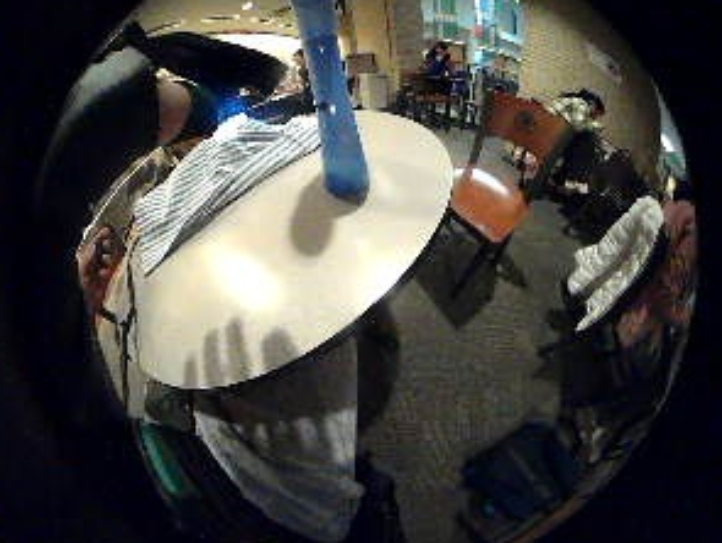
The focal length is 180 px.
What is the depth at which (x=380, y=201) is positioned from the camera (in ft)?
0.611

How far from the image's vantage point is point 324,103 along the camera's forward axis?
157mm

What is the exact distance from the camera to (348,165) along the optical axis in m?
0.183

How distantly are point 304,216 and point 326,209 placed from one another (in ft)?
0.081

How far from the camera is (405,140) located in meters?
0.267

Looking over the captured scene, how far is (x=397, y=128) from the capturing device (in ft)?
0.995

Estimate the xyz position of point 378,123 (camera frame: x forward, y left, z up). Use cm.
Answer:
(32.8, -3.7, 32.4)

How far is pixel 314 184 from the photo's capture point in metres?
0.211

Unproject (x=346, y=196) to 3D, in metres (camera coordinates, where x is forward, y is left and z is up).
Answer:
(0.194, 0.017, 0.083)

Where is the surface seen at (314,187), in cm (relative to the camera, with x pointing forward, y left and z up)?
(20.8, 5.8, 10.3)

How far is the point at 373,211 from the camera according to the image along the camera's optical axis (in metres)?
0.179

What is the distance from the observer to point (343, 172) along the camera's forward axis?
0.601 feet

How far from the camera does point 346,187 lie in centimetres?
18.9
